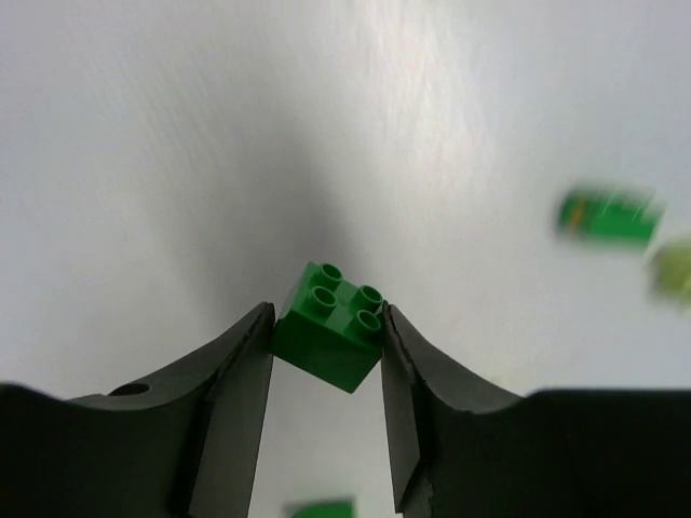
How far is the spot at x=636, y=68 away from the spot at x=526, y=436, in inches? 9.1 in
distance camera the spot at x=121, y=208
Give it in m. 0.228 m
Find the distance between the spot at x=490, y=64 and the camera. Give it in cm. 20.0 cm
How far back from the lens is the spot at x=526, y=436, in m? 0.037 m
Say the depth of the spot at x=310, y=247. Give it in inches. 9.2 in
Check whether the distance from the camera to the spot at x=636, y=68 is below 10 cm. no
